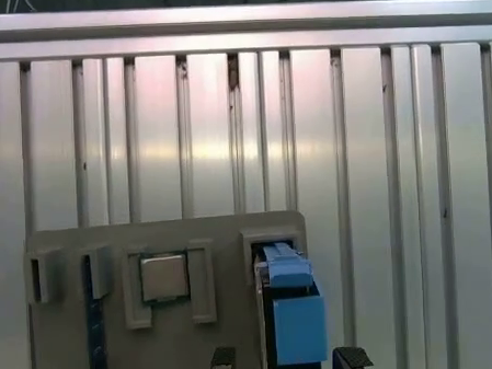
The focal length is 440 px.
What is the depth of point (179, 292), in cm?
31.5
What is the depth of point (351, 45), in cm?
33.9
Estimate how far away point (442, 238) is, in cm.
34.2
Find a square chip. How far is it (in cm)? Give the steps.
Position in the image: (163, 277)
Edge pixels: (162, 254), (165, 300)
Size in pixels = sqrt((165 - 162)**2 + (300 - 254)**2) = 46 px
True size ~ 3.3 cm
Depth = focal length * true size / size in pixels = 440 * 3.3 / 46 = 31.6 cm
